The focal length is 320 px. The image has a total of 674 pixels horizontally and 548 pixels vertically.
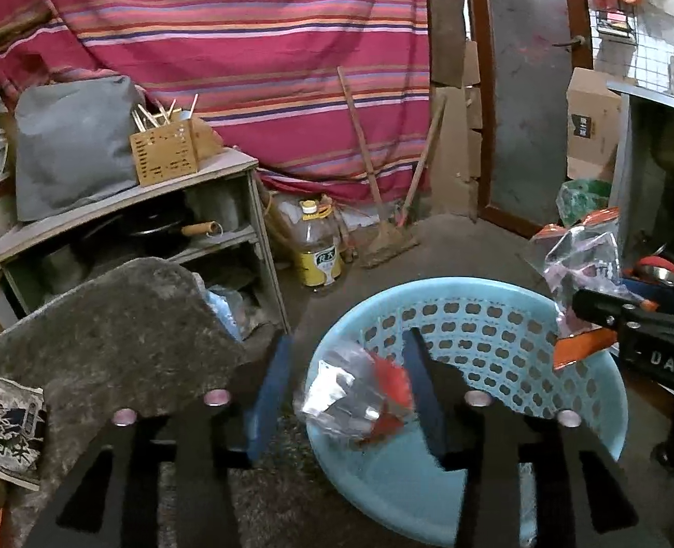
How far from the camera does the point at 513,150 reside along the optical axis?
125.3 cm

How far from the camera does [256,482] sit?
0.513 feet

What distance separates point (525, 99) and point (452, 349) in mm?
1334

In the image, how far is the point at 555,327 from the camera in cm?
25.2

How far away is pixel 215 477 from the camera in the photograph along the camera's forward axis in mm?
51

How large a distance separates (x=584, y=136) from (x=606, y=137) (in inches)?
4.04

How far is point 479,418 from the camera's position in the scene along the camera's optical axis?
0.216 ft

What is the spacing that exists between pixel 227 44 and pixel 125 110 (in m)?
0.48

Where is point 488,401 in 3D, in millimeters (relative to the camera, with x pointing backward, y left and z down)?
(-70, -38, 33)

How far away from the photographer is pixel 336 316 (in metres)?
1.06

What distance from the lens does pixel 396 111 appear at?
1.29 metres

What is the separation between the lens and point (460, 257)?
1.29 metres

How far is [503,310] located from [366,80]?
3.963 ft

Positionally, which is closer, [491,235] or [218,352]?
[218,352]

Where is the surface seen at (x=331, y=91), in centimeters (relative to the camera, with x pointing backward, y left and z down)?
(-111.3, 2.5, -71.4)

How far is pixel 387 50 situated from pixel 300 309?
1132 millimetres

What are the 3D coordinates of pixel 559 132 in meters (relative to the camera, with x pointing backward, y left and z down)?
(-1.016, -0.941, -0.590)

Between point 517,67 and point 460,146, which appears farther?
point 460,146

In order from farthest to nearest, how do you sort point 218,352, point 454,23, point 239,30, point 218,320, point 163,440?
point 454,23
point 239,30
point 218,320
point 218,352
point 163,440

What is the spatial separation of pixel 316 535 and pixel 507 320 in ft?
0.87

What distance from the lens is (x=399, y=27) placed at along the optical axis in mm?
1087

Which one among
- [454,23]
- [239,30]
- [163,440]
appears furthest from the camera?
[454,23]

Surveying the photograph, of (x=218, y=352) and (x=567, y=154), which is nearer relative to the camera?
(x=218, y=352)
